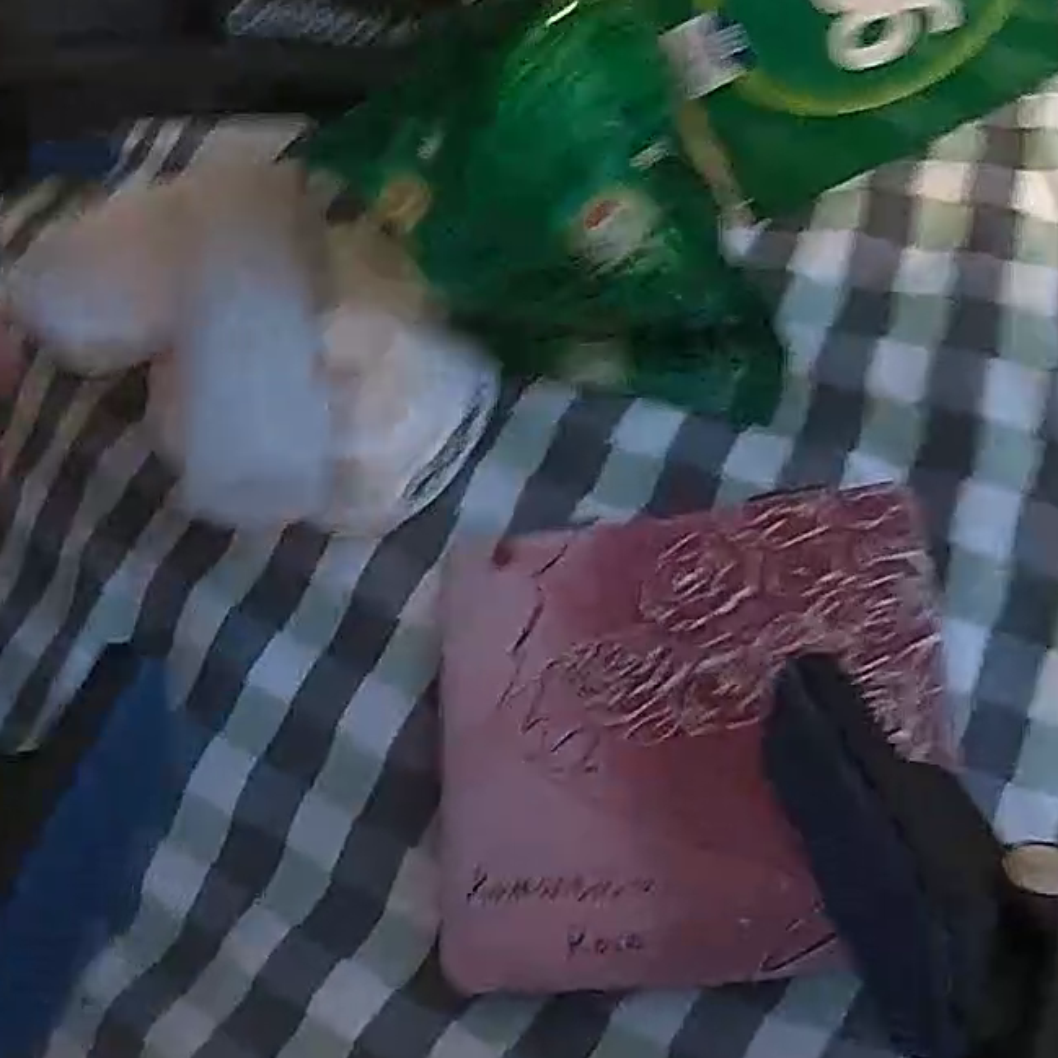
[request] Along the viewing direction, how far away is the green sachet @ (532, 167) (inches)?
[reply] 5.6 inches
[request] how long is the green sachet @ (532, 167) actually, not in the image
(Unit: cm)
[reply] 7.8 centimeters
